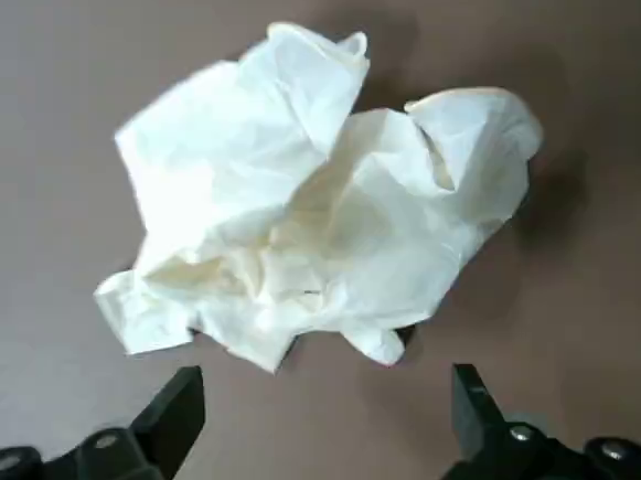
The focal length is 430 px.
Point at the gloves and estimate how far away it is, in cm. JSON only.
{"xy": [320, 230], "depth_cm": 17.7}
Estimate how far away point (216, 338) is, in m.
0.19
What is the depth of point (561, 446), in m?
0.10
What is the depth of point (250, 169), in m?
0.16
